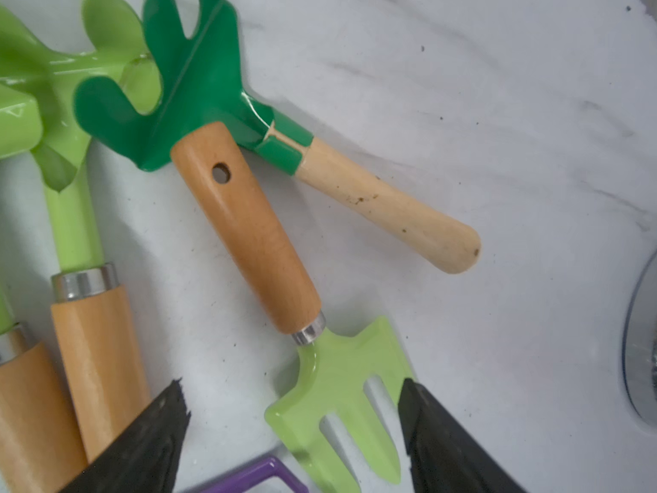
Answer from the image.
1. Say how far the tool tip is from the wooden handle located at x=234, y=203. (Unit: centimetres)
6.6 centimetres
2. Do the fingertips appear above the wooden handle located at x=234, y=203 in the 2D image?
no
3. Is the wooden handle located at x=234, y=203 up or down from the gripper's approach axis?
up
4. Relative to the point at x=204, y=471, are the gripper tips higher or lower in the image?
higher
